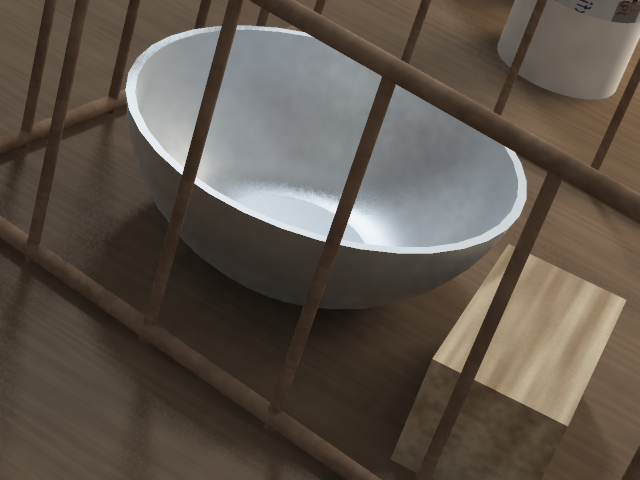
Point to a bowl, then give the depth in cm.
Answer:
[304, 164], 50.8 cm

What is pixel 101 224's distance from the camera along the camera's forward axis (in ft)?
1.51

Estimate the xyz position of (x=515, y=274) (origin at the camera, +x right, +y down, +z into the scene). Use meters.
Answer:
(0.047, 0.008, 0.337)

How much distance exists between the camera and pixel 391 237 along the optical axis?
491 mm

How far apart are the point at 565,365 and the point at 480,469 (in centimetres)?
3.8

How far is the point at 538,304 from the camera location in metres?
0.42

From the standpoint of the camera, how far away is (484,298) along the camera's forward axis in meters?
0.41

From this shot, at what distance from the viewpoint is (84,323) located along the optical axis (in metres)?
0.42

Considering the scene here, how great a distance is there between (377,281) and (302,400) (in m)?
0.04

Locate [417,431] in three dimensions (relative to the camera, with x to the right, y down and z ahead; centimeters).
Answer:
(2.7, 5.4, 39.6)

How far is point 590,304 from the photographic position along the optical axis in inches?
16.89

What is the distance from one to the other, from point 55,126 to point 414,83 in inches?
4.83

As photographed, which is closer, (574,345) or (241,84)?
(574,345)

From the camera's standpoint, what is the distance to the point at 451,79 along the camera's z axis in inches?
24.58

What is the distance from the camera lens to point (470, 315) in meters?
0.41

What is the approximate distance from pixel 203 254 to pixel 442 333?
0.285 ft
